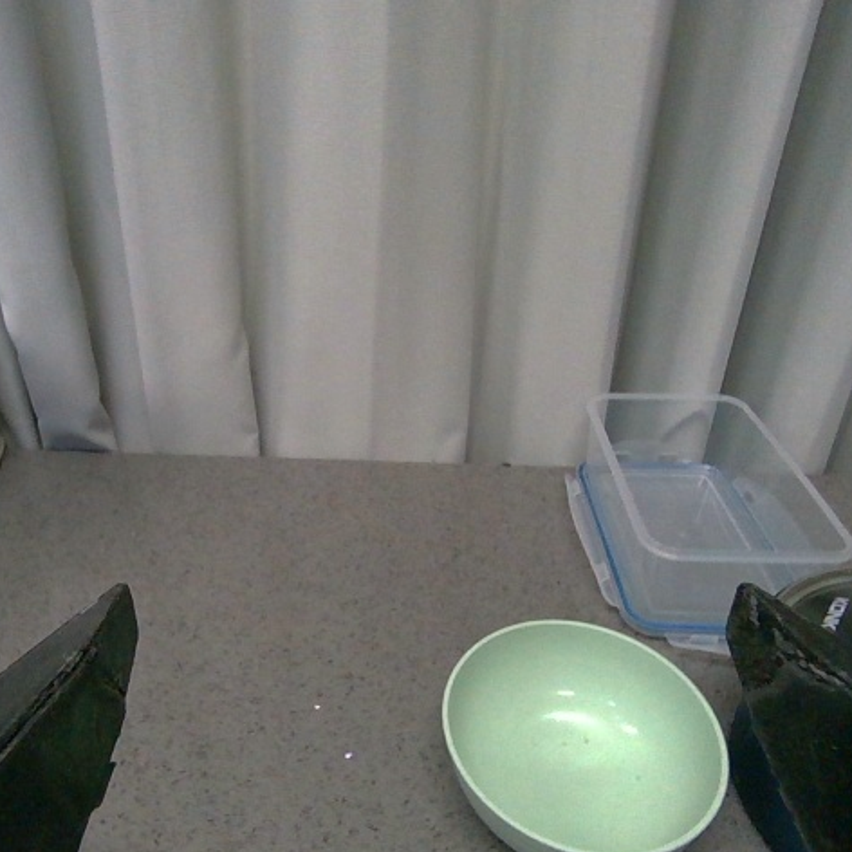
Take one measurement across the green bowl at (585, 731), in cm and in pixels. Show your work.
Actual span ≈ 13.6 cm
Edges: (446, 742), (724, 742)
Span in pixels = 724 - 446 = 278 px
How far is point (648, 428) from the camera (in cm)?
63.2
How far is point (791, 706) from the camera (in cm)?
8.7
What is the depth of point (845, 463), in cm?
65.8
